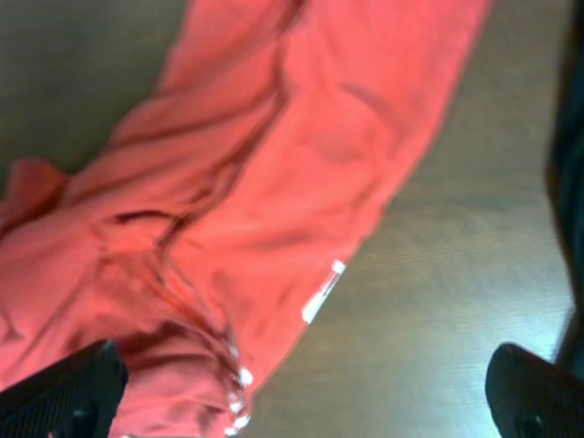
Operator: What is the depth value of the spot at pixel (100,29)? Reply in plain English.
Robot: From the lens, the spot at pixel (100,29) is about 33.0 centimeters away.
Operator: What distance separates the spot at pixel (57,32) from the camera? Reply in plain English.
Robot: The range from the camera to the spot at pixel (57,32) is 33.6 centimeters.
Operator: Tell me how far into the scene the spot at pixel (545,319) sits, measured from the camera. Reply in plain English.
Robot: From the lens, the spot at pixel (545,319) is about 27.0 centimeters away.
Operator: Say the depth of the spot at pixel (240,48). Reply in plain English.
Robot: Along the camera's viewing axis, the spot at pixel (240,48) is 30.2 centimeters out.
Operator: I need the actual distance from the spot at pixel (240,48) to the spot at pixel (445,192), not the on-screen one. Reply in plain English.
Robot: The distance of the spot at pixel (240,48) from the spot at pixel (445,192) is about 18.9 centimeters.
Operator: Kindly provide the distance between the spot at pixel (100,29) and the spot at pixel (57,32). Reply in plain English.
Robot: As the crow flies, the spot at pixel (100,29) to the spot at pixel (57,32) is 3.9 centimeters.
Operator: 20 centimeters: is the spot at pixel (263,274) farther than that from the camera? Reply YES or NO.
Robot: YES
